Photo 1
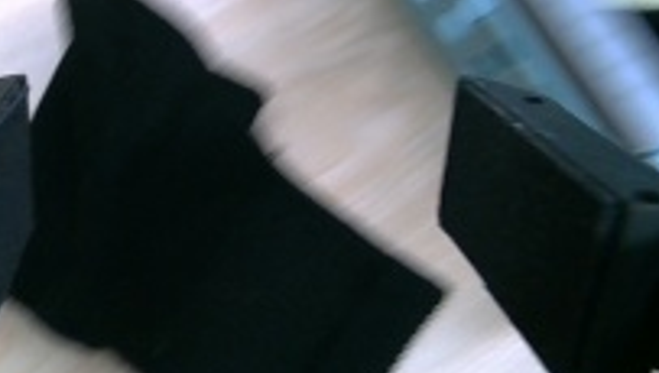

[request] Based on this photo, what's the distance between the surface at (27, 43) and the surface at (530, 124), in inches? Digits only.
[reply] 7
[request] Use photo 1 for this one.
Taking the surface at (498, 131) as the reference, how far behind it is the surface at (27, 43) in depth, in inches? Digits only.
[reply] 4
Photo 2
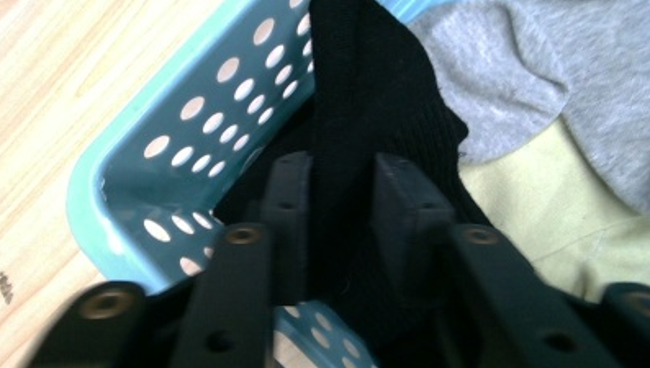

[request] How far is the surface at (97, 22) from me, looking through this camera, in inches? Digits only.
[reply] 7
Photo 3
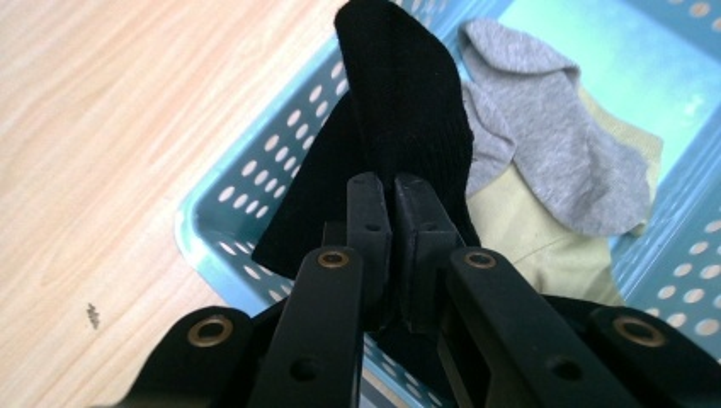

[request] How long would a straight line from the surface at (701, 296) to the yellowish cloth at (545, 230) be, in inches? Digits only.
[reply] 3
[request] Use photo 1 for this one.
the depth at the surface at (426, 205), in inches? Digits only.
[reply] 9
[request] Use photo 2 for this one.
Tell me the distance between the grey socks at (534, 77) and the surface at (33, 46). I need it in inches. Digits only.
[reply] 10
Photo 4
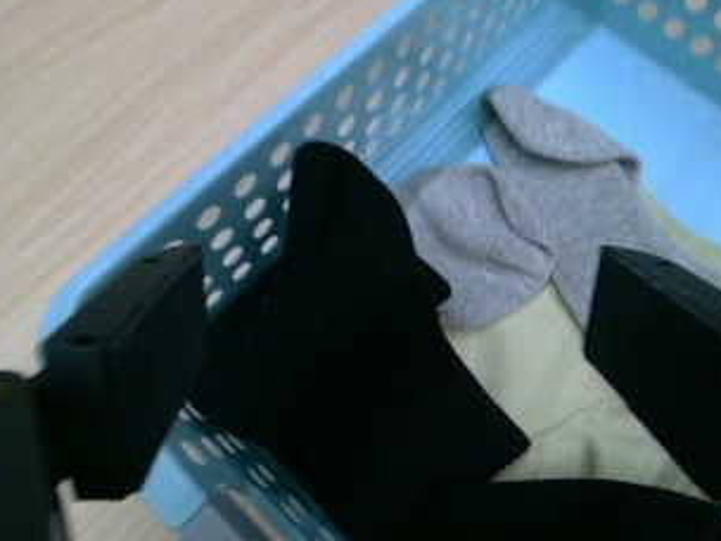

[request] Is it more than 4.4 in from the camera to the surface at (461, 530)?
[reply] Yep.
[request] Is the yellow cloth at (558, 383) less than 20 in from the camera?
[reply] Yep.
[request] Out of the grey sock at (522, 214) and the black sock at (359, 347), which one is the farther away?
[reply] grey sock
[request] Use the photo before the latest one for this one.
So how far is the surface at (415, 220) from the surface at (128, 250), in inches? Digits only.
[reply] 9
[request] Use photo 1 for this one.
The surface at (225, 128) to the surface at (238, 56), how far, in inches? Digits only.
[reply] 1
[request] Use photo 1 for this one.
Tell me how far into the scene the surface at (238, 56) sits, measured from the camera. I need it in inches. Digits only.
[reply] 9
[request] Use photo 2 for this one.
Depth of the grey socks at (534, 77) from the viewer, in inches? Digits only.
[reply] 6
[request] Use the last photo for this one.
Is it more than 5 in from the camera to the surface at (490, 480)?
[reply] Yep.
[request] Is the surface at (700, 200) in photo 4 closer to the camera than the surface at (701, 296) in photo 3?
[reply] Nope.
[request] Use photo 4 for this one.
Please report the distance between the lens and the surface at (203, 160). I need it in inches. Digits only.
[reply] 10
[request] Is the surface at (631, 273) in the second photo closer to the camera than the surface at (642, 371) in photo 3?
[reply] Nope.
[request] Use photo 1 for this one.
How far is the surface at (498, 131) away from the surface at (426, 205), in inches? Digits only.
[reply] 5
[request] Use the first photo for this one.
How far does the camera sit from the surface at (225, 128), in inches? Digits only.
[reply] 8
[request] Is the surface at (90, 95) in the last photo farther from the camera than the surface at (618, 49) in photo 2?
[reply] Yep.
